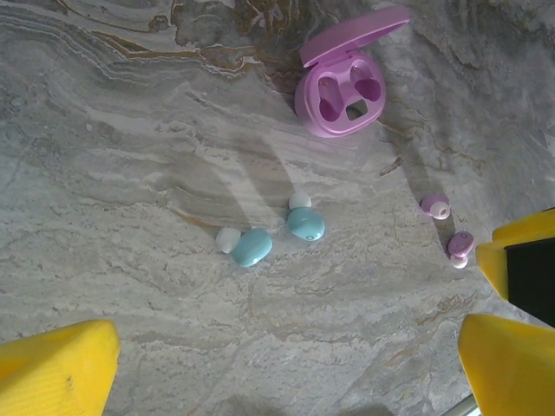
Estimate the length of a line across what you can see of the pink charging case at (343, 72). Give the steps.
Actual size ≈ 5.9 cm
Edges: (325, 137), (360, 16)
Apparent size = √((360 - 325)² + (137 - 16)²) = 126 px
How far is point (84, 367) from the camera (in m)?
0.079
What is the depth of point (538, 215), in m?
0.240
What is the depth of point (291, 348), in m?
0.192
